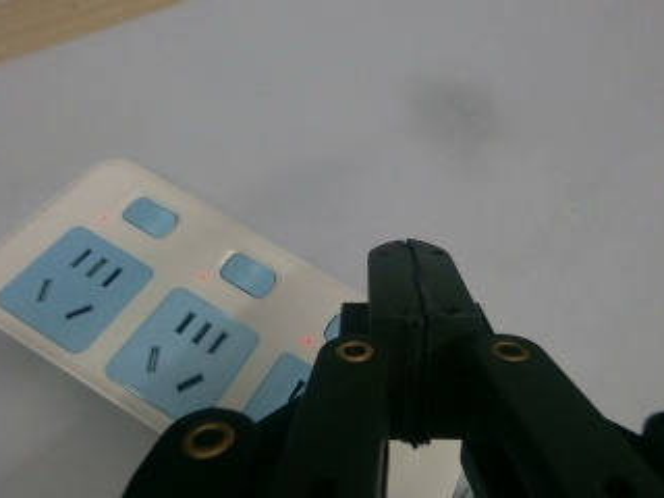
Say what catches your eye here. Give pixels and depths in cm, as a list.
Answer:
- white plastic power strip [57, 301]: 14.6 cm

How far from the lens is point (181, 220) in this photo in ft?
0.545

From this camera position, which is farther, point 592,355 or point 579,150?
point 579,150

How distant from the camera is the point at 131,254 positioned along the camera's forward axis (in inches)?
6.18

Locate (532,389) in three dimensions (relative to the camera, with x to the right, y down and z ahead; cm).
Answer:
(2.8, 2.0, 6.1)

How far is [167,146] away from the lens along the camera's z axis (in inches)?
8.58

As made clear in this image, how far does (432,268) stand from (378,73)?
0.200 m

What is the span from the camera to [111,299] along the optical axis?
148 mm

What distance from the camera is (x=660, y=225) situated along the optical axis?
23.5 cm

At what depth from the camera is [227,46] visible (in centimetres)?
25.8

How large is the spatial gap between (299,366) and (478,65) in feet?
0.760

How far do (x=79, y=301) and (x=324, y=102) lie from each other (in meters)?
0.158

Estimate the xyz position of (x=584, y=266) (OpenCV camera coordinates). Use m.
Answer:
(0.125, 0.009, 0.215)

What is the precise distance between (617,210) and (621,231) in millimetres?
14

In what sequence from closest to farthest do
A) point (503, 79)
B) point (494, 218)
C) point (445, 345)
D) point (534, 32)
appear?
point (445, 345) < point (494, 218) < point (503, 79) < point (534, 32)

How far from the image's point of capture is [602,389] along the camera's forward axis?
18.4 cm

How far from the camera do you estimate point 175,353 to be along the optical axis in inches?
5.61

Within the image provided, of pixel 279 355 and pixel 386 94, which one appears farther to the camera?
pixel 386 94
